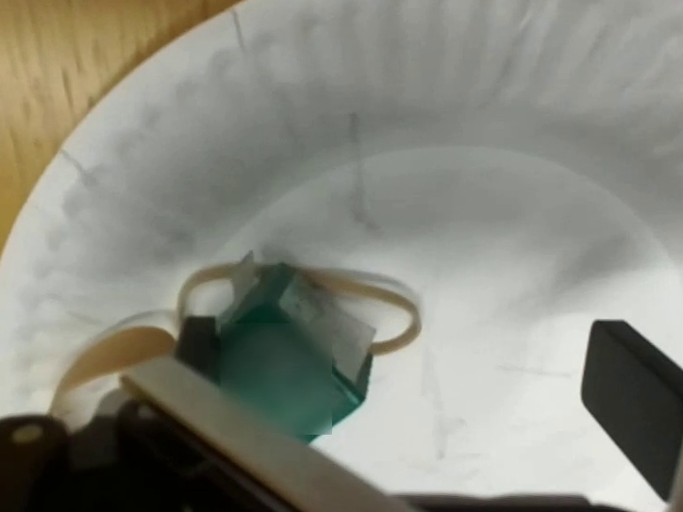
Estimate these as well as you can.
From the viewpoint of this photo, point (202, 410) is 10.9 centimeters away.
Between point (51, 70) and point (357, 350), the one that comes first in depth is point (51, 70).
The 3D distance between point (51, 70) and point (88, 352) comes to 7.1 centimeters.
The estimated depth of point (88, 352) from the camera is 17.3 centimeters.
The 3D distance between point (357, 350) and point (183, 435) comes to 7.7 centimeters.
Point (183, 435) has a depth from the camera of 10.4 centimeters.
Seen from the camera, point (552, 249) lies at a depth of 18.1 centimeters.
